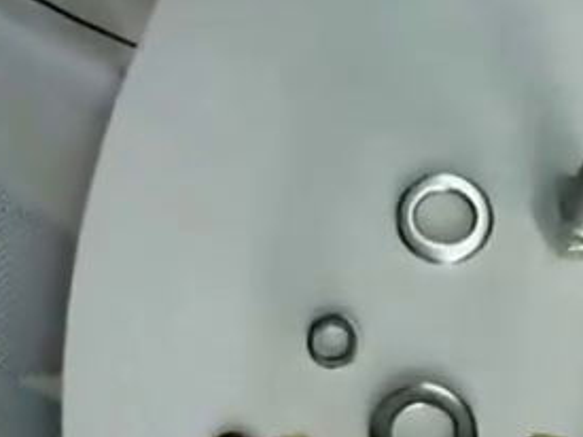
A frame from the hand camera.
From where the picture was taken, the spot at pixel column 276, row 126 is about 0.198 metres away.
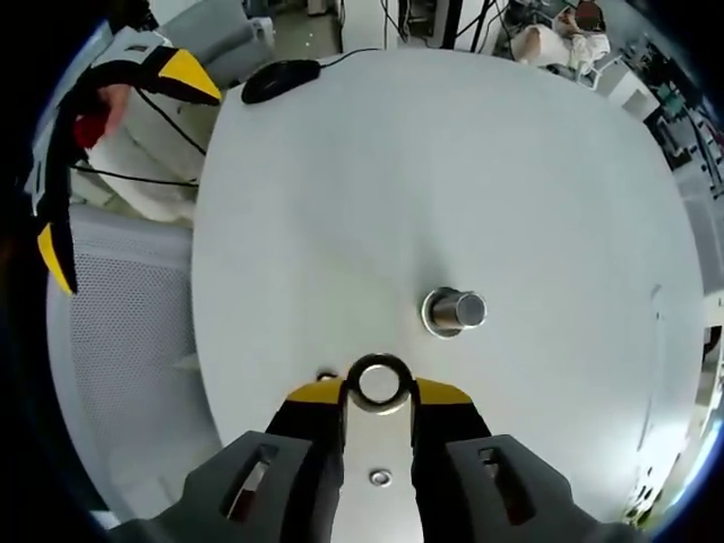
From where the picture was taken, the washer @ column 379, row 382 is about 0.166 metres away.
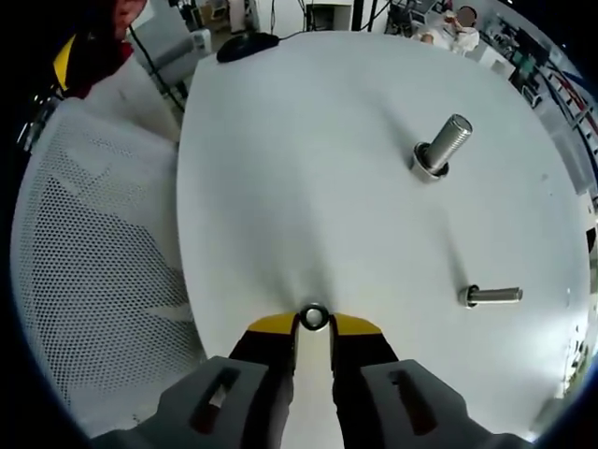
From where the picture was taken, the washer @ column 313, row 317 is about 0.120 metres away.
